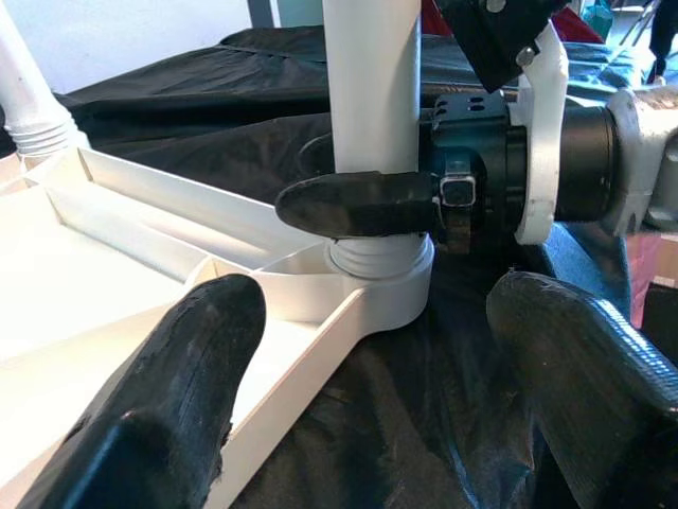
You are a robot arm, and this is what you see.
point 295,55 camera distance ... 57 centimetres
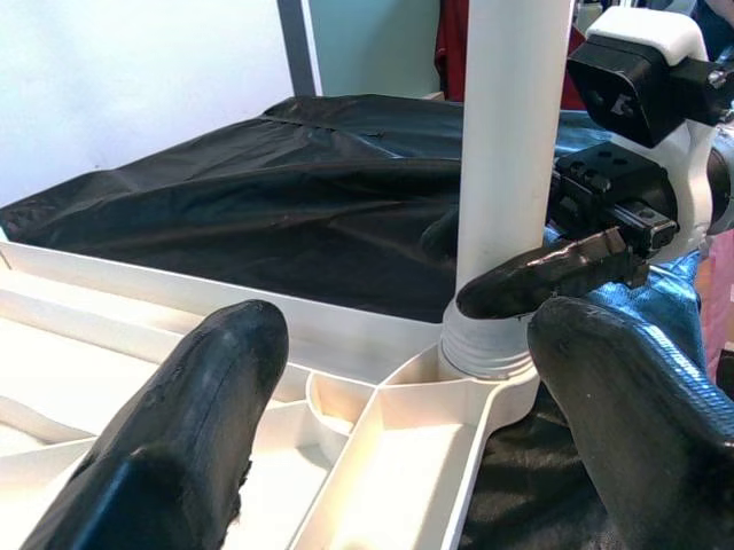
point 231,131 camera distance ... 70 centimetres
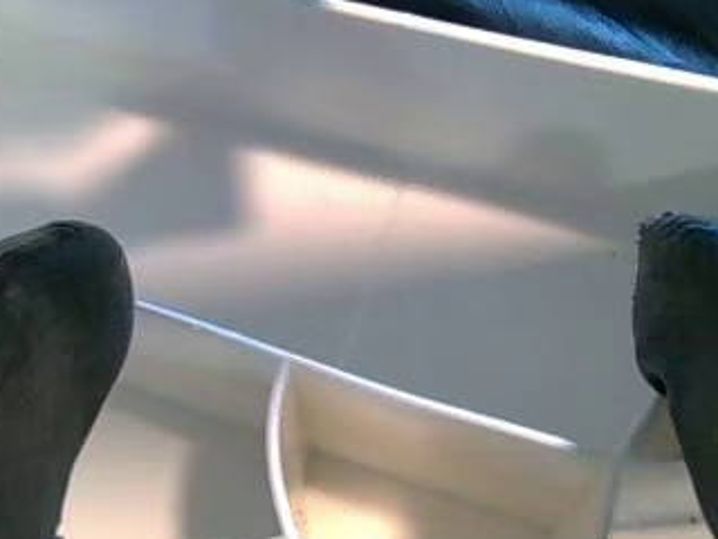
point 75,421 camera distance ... 9 centimetres
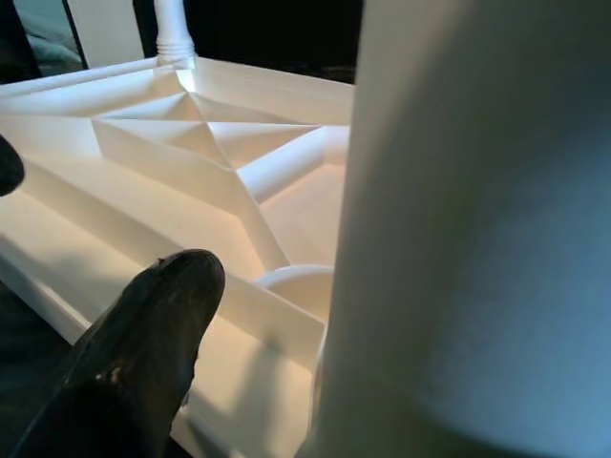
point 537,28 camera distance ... 6 centimetres
